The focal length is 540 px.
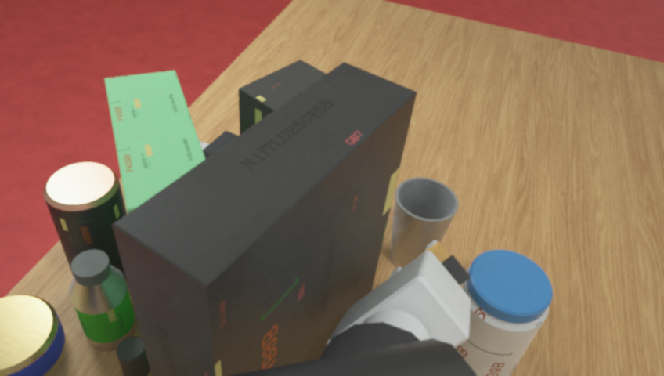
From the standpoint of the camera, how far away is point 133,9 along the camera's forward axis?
2.395m

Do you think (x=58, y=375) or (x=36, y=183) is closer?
(x=58, y=375)

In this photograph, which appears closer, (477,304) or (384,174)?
(384,174)

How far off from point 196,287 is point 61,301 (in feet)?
1.303

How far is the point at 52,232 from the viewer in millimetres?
1422

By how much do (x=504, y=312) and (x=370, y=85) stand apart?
228 millimetres

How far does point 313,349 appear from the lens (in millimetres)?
402

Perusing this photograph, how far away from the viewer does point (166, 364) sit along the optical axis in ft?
0.988

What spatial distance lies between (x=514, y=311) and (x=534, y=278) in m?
0.045

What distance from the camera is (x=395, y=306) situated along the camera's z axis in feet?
1.069

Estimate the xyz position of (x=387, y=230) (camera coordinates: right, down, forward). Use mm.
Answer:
(68, 52, 664)

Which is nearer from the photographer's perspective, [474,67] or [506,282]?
[506,282]

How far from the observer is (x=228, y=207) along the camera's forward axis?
0.828 feet

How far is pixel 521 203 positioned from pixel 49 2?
236.6cm

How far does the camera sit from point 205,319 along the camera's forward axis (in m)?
0.237

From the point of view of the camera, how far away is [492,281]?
464 millimetres

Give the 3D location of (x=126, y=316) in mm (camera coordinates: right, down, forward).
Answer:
(-190, 118, 501)
